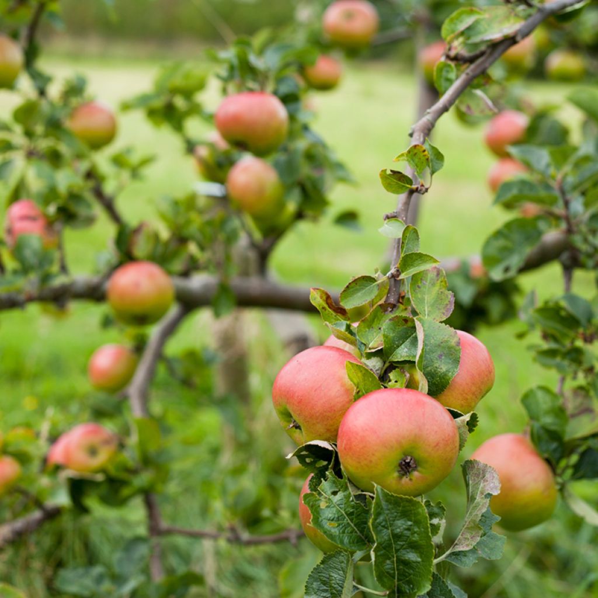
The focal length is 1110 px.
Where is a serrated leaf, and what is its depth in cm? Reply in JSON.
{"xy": [340, 514], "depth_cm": 68.0}
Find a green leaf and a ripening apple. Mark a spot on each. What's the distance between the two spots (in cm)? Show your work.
Green leaf: pixel (477, 518), depth ≈ 70.5 cm
Ripening apple: pixel (398, 442), depth ≈ 66.1 cm
Offset across the image ≈ 7.7 cm
Depth offset = 70.5 - 66.1 = 4.4 cm
Total distance = √(offset across the image² + depth offset²) = √(7.7² + 4.4²) = 8.9 cm
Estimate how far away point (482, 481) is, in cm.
70.7
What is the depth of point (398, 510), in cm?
66.1
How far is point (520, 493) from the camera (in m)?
0.934
